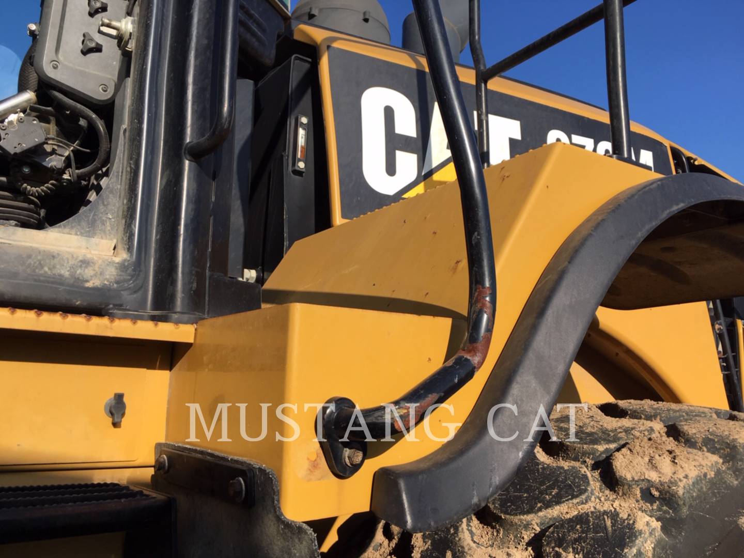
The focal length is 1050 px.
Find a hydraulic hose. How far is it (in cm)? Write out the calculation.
Pixel: (96, 126)
Endpoints: (57, 91), (103, 167)
Span in the image = √((103 - 57)² + (167 - 91)²) = 89 px
Real span ≈ 15.1 cm
Distance from the camera = focal length × real span / span in the image = 1050 × 15.1 / 89 = 178.1 cm
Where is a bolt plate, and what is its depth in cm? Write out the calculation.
Pixel: (206, 475)
Endpoints: (158, 456), (254, 490)
Span in the image = √((254 - 158)² + (490 - 456)²) = 102 px
Real span ≈ 15.0 cm
Distance from the camera = focal length × real span / span in the image = 1050 × 15.0 / 102 = 154.4 cm
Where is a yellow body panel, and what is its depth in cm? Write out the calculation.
Pixel: (390, 329)
Endpoints: (167, 437), (650, 177)
Span in the image = √((650 - 167)² + (437 - 177)²) = 549 px
Real span ≈ 87.4 cm
Distance from the camera = focal length × real span / span in the image = 1050 × 87.4 / 549 = 167.2 cm
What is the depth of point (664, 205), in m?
1.821
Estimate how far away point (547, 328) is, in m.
1.630
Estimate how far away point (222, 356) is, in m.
1.592
